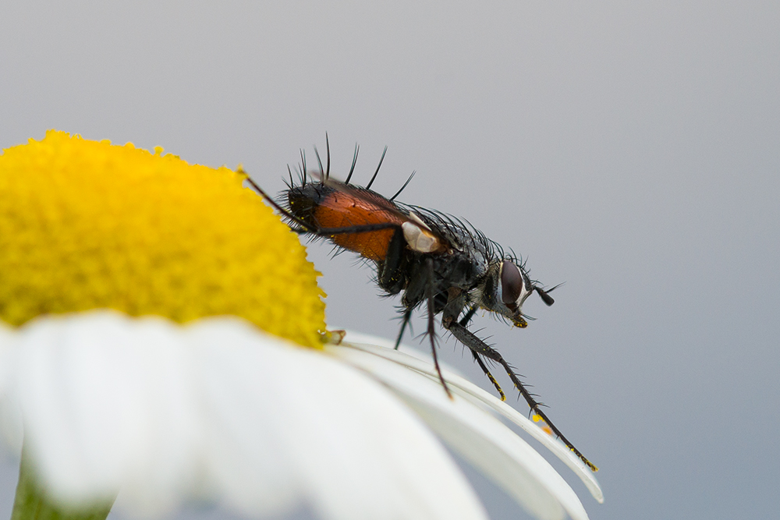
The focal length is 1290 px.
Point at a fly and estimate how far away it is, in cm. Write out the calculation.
Pixel: (420, 260)
Endpoints: (289, 171), (596, 468)
Apparent size = √((596 − 289)² + (468 − 171)²) = 427 px
Real size ≈ 1.3 cm
Distance from the camera = focal length × real size / apparent size = 1290 × 1.3 / 427 = 3.9 cm
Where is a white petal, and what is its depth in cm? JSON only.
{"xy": [483, 399], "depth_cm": 3.8}
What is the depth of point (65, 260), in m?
0.030
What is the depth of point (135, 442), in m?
0.026
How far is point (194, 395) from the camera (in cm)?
2.7
